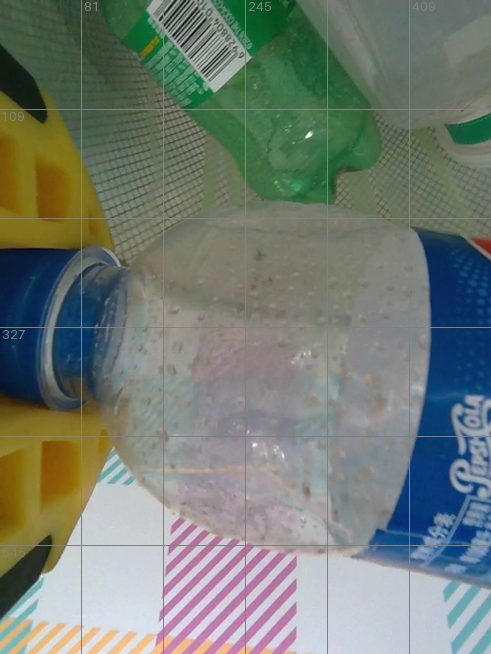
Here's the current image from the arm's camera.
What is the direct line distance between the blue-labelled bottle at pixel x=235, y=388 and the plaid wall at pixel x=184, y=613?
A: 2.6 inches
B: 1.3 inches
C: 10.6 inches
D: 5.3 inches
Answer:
C
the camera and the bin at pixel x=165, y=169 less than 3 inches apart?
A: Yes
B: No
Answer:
B
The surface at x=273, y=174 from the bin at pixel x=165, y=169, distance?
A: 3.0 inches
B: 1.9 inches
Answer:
B
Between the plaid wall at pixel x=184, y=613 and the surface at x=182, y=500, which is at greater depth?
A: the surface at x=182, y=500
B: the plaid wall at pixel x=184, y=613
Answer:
B
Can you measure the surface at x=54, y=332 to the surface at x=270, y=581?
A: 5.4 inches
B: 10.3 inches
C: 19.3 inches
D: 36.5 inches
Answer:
B
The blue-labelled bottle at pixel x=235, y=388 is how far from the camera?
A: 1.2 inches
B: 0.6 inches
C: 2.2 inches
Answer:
C
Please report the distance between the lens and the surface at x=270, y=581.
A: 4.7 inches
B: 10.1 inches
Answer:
B
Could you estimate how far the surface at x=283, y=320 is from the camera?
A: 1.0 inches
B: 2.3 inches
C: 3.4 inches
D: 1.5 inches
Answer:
B
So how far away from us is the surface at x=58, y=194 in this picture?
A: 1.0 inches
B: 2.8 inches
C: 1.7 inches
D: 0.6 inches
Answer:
B
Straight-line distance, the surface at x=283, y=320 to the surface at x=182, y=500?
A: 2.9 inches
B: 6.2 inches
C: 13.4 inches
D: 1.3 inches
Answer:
D
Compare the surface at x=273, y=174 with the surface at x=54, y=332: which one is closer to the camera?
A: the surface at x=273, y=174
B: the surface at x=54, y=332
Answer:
B
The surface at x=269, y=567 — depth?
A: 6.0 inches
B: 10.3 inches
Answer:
B
